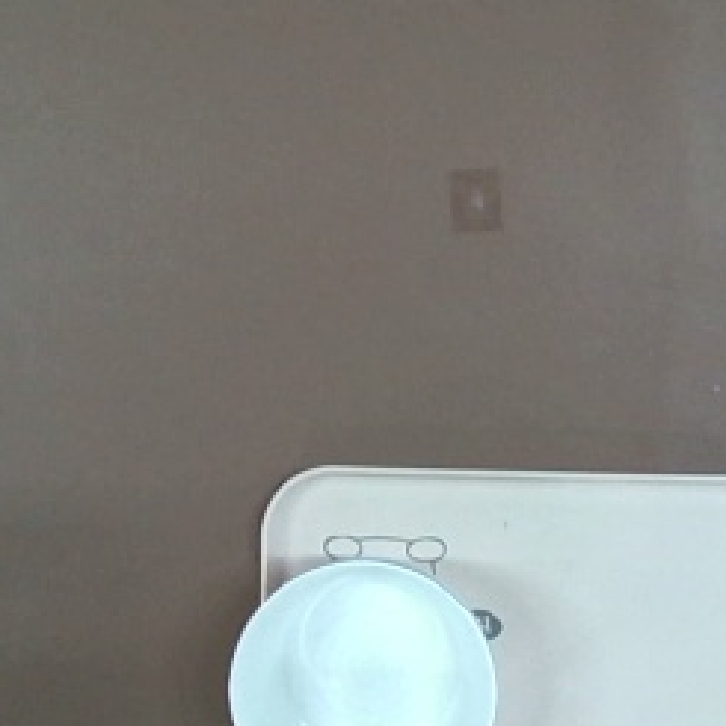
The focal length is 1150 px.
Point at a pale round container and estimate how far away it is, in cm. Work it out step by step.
Position in the image: (360, 665)
Edge pixels: (229, 690), (496, 690)
Size in pixels = 496 - 229 = 267 px
Physical size: about 12.0 cm
Distance = focal length * physical size / size in pixels = 1150 * 12.0 / 267 = 51.7 cm
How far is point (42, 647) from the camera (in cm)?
56.7
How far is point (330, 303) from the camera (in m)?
0.552
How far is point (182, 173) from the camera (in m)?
0.546
